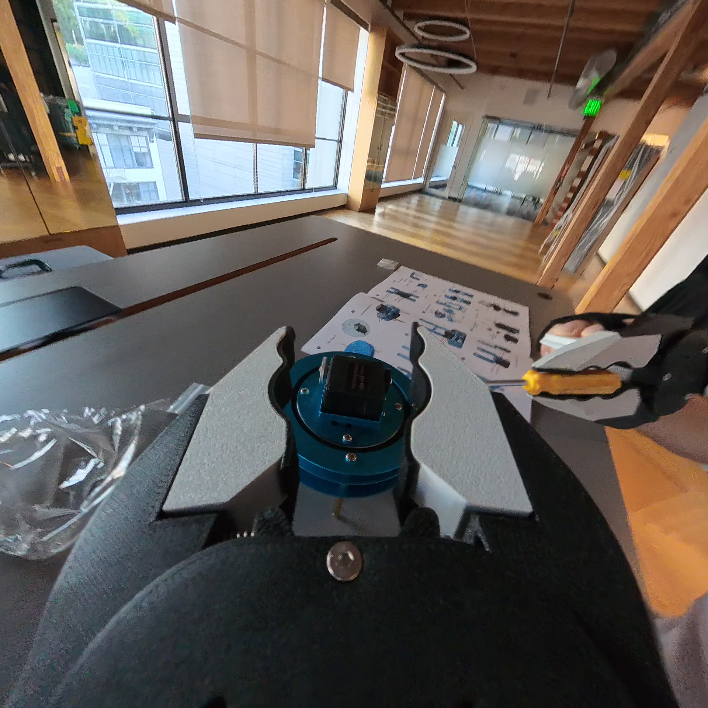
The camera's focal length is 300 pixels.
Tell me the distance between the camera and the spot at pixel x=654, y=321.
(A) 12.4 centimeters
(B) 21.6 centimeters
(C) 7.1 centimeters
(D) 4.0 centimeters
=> B
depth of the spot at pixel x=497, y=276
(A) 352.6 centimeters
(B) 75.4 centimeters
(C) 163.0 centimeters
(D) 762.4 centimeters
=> B
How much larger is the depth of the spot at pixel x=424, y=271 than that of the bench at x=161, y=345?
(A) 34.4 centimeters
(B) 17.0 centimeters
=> A
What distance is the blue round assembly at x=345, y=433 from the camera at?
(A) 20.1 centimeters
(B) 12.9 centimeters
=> A
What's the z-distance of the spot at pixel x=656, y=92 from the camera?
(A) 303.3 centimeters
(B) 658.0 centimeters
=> A
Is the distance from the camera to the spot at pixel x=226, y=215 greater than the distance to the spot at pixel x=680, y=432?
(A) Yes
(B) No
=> A
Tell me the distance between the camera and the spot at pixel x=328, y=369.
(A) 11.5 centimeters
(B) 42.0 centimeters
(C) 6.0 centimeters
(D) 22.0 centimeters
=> D
